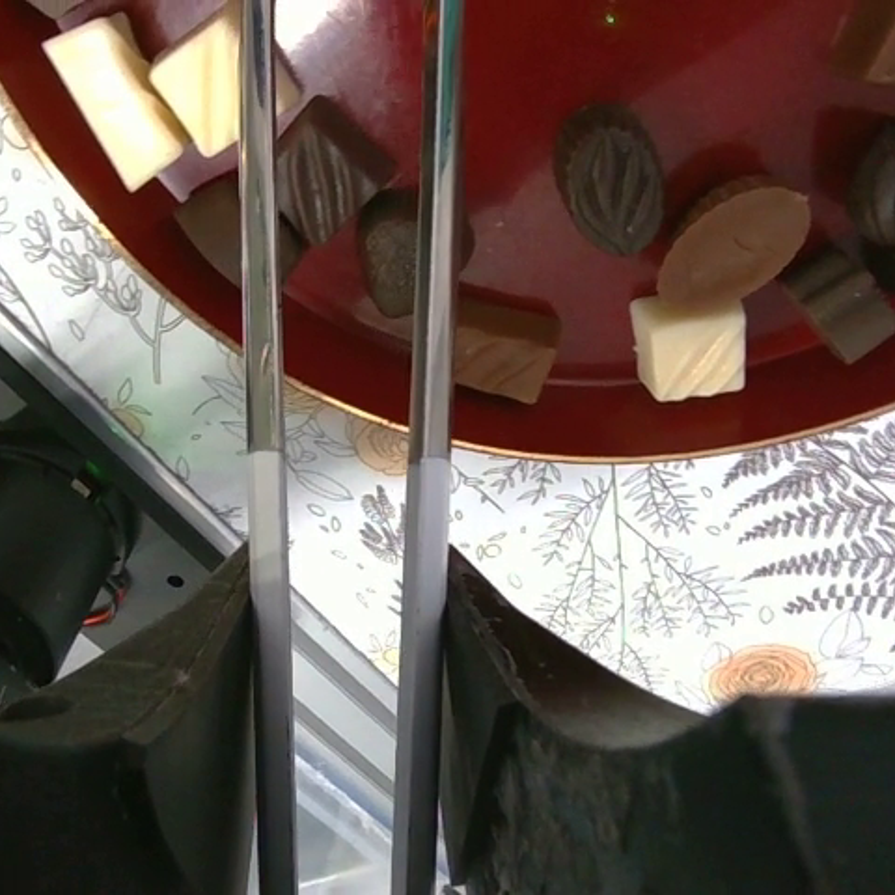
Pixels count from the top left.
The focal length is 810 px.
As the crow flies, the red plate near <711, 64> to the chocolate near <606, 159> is 3 centimetres.
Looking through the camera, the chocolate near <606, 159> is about 18 centimetres away.
